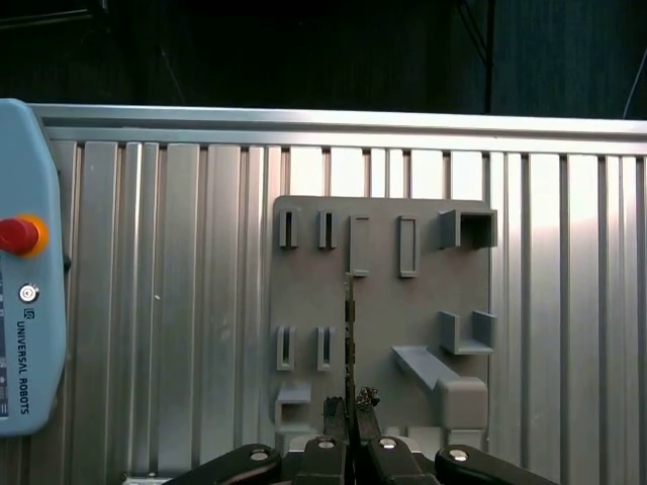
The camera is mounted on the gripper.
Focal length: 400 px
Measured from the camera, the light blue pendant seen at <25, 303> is 339 mm away.
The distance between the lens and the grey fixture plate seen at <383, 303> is 379 mm.
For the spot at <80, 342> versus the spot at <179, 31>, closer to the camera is the spot at <80, 342>.
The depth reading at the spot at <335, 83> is 1191 mm.
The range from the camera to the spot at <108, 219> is 378 mm.
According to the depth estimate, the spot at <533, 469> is 385 mm from the camera.
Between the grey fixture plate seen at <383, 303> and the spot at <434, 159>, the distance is 150 mm.
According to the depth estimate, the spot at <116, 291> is 377 mm from the camera.
